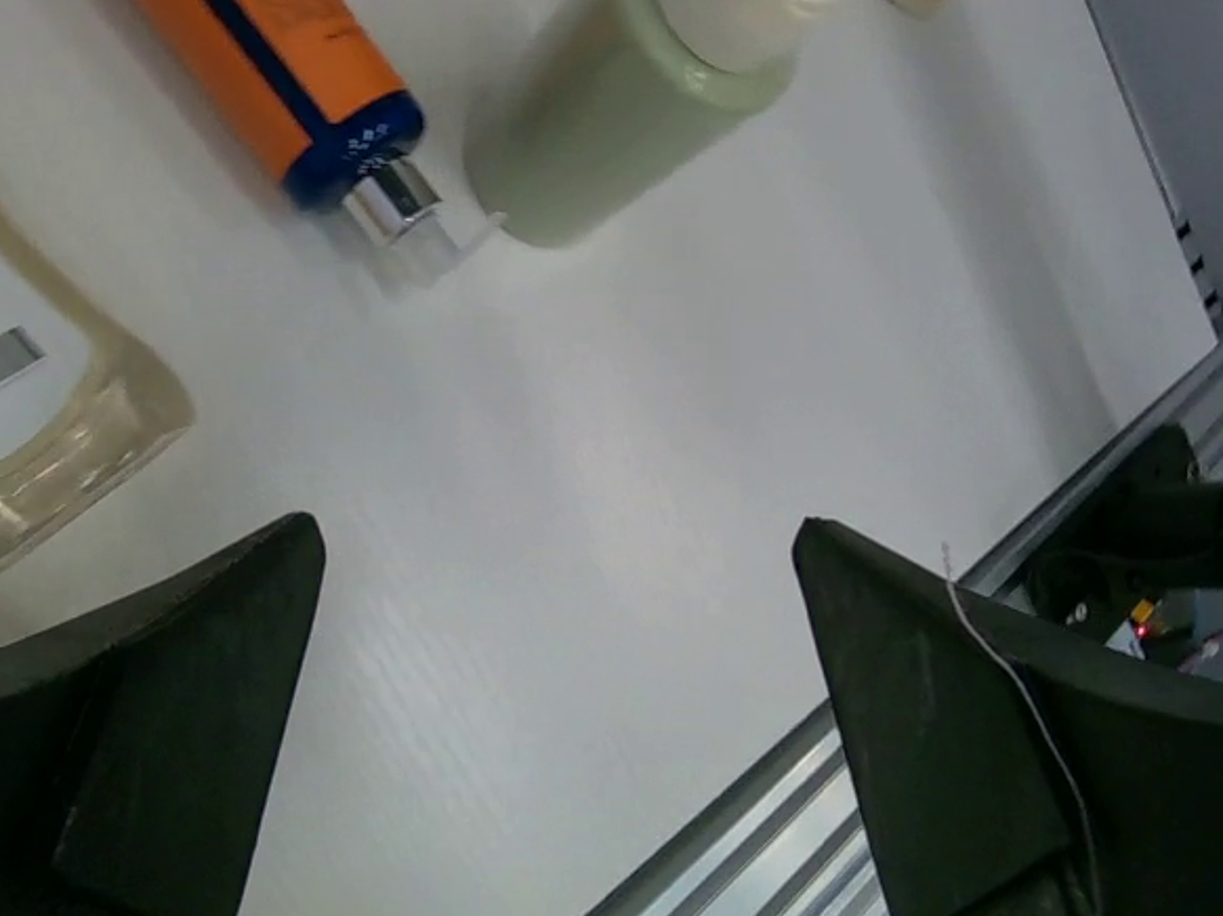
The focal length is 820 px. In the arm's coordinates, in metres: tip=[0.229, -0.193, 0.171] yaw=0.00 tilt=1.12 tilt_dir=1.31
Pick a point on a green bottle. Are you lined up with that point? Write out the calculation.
Green bottle: at (671, 45)
Going straight down, the gripper lands at: (355, 563)
Gap right in the image ≈ 0.050 m
Gap up in the image ≈ 0.141 m
Image right, in the arm's axes = (cos(yaw), sin(yaw)) = (cos(0.00), sin(0.00)) = (1.000, 0.000)
Image up, in the arm's axes = (-sin(yaw), cos(yaw)) = (0.000, 1.000)
Move = gap right × image right + gap up × image up = 0.050 × (1.000, 0.000) + 0.141 × (0.000, 1.000) = (0.050, 0.141) m
Goal = tip + move = (0.229, -0.193) + (0.050, 0.141) = (0.279, -0.052) m
Length of the move = √(0.050² + 0.141²) = 0.150 m
Lined up (within 0.02 m)? 0.150 ≥ 0.02, so no
